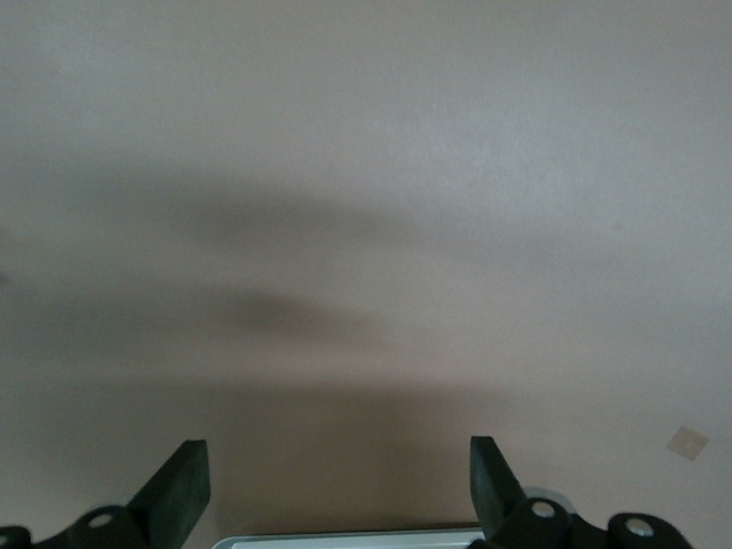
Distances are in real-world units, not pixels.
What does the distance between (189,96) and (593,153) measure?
282 mm

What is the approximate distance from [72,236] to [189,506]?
257 mm

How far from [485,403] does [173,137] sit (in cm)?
30.2

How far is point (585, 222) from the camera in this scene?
323mm

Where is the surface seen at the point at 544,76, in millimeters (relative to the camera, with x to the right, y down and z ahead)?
(120, -139, 300)

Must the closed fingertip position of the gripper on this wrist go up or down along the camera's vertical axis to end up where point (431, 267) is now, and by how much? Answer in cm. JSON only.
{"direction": "up", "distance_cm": 7.1}

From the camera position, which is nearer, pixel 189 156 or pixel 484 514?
pixel 484 514

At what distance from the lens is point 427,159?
1.015 feet

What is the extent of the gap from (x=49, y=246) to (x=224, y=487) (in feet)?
0.747

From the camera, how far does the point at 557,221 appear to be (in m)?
0.322

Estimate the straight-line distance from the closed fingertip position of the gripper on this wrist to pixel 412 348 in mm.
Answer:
180

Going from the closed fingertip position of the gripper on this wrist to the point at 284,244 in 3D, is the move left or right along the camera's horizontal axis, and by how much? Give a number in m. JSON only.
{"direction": "left", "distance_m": 0.051}

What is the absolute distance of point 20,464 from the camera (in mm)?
350

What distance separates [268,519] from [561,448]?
0.250 meters

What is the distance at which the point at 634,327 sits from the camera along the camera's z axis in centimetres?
34.2

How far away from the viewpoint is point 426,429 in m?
0.354

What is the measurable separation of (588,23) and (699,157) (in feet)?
0.410

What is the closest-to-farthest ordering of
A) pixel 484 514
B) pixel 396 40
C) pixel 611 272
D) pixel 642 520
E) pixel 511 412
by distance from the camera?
pixel 642 520 → pixel 484 514 → pixel 396 40 → pixel 611 272 → pixel 511 412

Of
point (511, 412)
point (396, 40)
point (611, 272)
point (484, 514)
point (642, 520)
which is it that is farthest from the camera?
point (511, 412)

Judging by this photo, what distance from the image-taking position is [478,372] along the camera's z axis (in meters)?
0.345

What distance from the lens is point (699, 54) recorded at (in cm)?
30.0

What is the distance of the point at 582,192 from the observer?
31.8 cm

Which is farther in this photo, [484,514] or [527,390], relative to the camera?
[527,390]

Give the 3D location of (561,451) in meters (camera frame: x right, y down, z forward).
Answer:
(0.158, 0.141, 0.362)

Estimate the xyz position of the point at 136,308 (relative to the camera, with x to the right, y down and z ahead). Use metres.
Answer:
(-0.172, 0.021, 0.325)

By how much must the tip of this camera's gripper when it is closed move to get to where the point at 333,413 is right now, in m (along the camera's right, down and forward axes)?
(-0.018, 0.043, 0.185)
